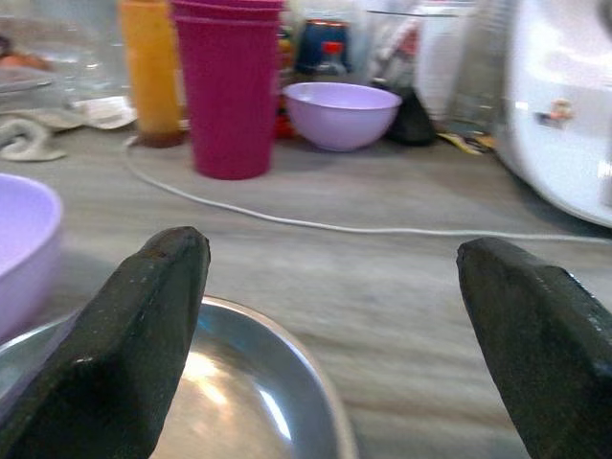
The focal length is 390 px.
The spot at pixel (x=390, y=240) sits 313 mm from the camera.
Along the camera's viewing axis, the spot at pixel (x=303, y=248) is 295 mm out.
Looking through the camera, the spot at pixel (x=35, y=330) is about 169 mm away.
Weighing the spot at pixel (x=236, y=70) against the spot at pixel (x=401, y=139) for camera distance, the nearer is the spot at pixel (x=236, y=70).
